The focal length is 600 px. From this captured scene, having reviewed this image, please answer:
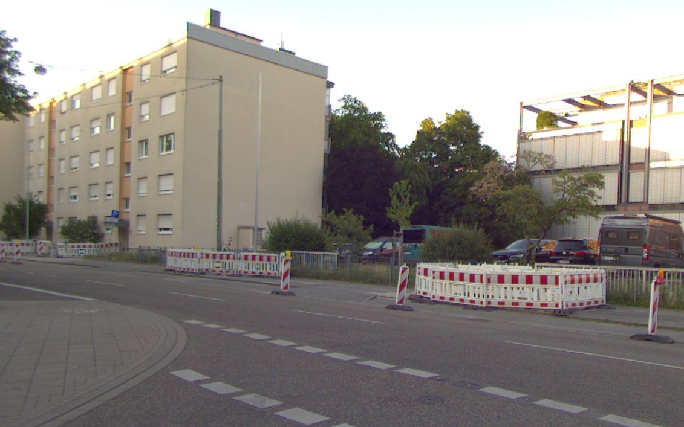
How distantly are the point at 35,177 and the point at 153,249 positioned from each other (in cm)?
3172

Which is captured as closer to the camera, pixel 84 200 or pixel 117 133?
pixel 117 133

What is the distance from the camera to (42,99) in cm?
6471

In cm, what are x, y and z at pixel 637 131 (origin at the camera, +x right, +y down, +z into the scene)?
(2767, -742, 5430)

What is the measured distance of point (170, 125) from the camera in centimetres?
4344

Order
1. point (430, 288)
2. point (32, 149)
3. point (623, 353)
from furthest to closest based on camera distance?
point (32, 149), point (430, 288), point (623, 353)

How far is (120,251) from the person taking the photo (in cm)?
4341

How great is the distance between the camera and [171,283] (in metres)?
19.9

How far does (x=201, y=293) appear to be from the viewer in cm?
1611

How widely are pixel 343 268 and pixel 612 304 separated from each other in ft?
44.2

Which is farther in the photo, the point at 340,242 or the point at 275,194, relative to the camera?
the point at 275,194

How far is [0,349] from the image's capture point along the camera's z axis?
7350 mm

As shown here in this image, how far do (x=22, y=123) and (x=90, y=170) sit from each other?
2147 cm

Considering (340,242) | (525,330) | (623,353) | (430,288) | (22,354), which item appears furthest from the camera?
(340,242)

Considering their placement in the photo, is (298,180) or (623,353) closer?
(623,353)

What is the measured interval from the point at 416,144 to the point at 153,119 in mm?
27392

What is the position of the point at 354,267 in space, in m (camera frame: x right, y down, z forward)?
(0.60, 2.30, 26.50)

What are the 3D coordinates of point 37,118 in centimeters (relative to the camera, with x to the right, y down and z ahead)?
(-3177, -945, 6607)

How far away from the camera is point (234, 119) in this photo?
4506 centimetres

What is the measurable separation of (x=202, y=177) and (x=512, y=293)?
102 feet

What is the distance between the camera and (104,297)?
1344cm

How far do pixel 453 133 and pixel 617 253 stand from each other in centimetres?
3915

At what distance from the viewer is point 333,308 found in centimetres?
1341
